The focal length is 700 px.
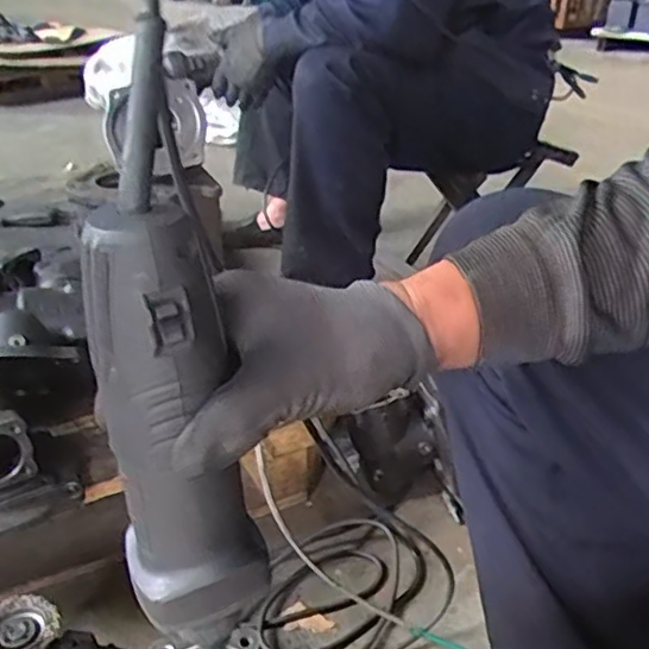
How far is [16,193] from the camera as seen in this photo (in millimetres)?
1459

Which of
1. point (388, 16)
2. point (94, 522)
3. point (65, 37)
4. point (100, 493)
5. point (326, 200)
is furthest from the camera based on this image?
point (65, 37)

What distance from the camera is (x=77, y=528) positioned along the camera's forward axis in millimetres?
793

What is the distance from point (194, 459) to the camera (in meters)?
0.287

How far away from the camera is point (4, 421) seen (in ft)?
2.067

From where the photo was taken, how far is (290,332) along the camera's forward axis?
31.9 cm

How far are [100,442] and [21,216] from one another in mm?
719

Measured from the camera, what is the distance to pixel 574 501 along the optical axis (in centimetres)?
45.0

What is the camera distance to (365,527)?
32.87 inches

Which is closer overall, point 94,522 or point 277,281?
point 277,281

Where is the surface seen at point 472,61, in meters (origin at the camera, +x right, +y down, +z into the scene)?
(0.228, -0.404, 1.104)

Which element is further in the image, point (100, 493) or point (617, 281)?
point (100, 493)

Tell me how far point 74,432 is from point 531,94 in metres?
0.906

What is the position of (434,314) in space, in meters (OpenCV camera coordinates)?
(0.053, -0.005, 0.336)

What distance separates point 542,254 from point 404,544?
1.749 ft

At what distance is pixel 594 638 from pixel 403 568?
300 mm

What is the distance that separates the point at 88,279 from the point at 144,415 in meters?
0.059

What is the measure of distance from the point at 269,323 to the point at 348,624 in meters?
0.504

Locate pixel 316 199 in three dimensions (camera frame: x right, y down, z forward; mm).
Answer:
(-11, -185, 1050)

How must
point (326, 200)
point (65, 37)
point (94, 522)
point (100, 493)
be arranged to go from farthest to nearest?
point (65, 37), point (326, 200), point (94, 522), point (100, 493)

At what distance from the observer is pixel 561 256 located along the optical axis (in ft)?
1.120

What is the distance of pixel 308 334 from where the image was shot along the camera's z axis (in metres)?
0.316

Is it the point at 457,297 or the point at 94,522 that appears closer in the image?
the point at 457,297
